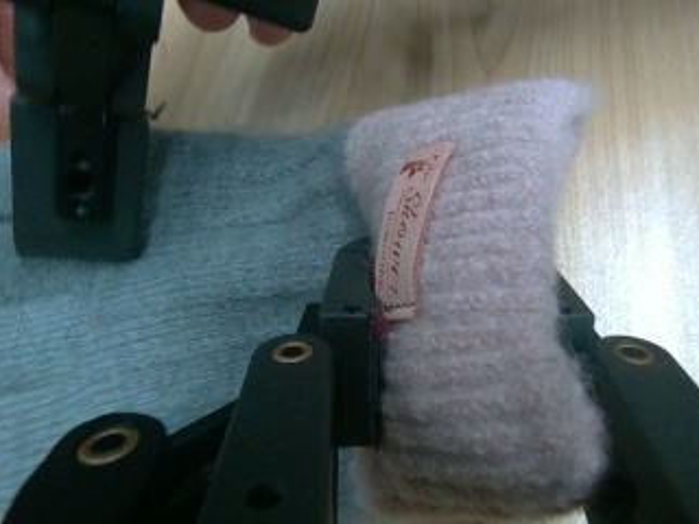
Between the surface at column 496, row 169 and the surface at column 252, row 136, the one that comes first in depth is the surface at column 496, row 169.
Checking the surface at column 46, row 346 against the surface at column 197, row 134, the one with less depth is the surface at column 46, row 346.
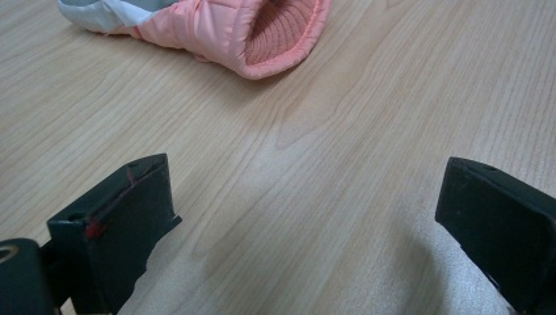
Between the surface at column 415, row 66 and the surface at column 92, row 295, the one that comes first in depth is the surface at column 92, row 295.
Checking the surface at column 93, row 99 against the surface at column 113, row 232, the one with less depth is the surface at column 113, row 232.
